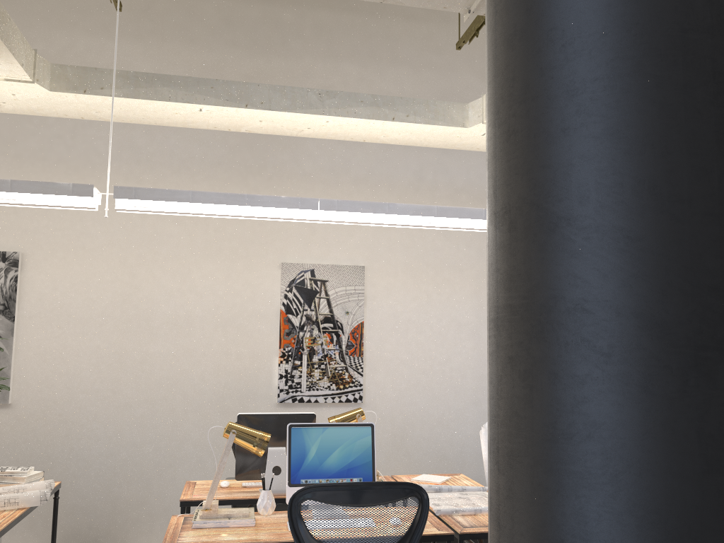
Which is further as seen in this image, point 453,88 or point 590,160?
point 453,88

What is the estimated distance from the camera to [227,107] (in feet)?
12.8

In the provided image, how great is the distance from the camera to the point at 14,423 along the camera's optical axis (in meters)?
4.87

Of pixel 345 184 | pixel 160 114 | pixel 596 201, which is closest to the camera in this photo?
pixel 596 201

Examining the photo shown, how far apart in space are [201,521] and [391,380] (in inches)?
104

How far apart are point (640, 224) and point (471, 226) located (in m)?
3.08

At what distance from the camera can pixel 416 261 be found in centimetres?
565

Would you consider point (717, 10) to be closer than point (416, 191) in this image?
Yes

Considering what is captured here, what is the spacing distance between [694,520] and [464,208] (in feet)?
10.3

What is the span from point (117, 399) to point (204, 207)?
84.9 inches

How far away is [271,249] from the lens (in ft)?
17.7

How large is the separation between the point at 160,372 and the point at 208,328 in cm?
52

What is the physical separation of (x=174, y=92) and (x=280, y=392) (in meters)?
2.56

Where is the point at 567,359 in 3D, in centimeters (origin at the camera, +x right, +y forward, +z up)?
(34, 105, -13)

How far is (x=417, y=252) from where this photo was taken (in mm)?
5660

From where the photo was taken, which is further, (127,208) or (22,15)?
(22,15)

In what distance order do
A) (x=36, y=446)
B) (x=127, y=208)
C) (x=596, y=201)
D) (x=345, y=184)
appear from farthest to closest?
(x=345, y=184) > (x=36, y=446) > (x=127, y=208) > (x=596, y=201)

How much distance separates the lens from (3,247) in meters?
4.98

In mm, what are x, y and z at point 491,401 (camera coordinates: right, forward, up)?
(253, 1231, -237)

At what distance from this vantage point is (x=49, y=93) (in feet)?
12.3

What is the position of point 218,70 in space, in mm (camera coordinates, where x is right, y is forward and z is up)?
(-1247, 5461, 1837)

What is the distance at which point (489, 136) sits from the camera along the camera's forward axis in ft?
4.22

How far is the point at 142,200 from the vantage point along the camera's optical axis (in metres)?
3.67
